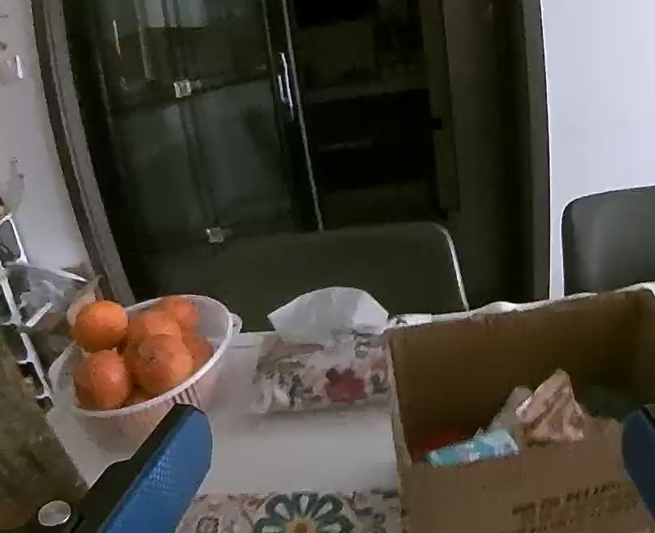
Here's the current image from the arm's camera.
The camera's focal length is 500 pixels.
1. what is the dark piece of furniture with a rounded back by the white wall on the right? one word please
chair
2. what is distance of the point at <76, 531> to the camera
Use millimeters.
Maybe 71 millimetres.
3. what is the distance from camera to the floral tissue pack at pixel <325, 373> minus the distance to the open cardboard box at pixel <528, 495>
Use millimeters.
It's 260 millimetres deeper.
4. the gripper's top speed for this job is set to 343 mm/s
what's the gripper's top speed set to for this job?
343 mm/s
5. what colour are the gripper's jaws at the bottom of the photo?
blue and black
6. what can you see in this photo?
basket of orange fruit, tissue pack, cardboard box, table, chairs, glass doors
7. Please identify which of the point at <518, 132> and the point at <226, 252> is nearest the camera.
The nearer one is the point at <226, 252>.
